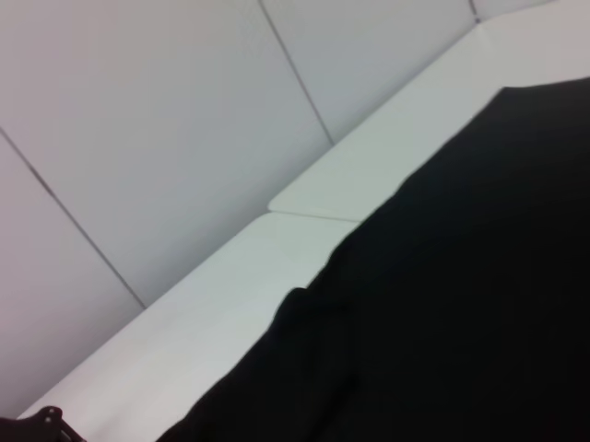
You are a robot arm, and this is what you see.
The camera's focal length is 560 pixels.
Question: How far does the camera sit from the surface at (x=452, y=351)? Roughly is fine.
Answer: Estimated at 16 inches.

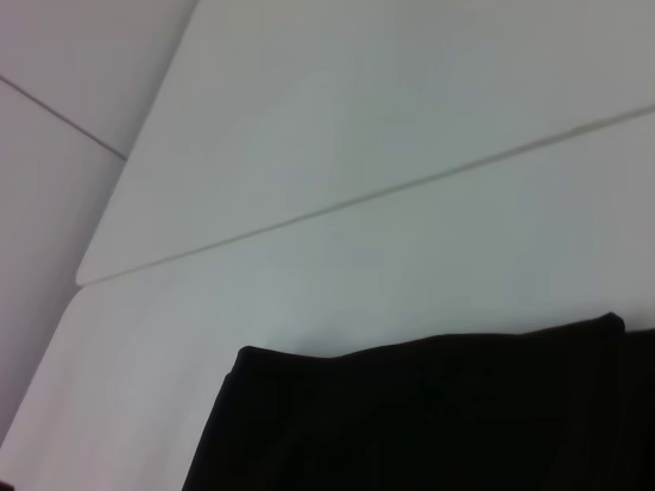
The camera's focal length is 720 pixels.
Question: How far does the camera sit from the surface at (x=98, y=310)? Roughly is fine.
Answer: Estimated at 27 inches.

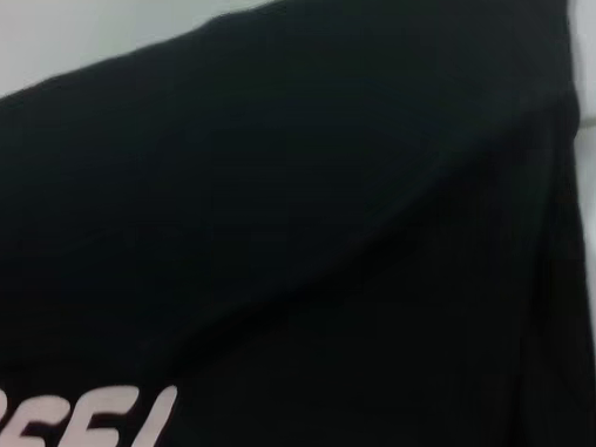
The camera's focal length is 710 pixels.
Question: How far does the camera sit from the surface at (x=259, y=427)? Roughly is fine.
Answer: Estimated at 11 inches.

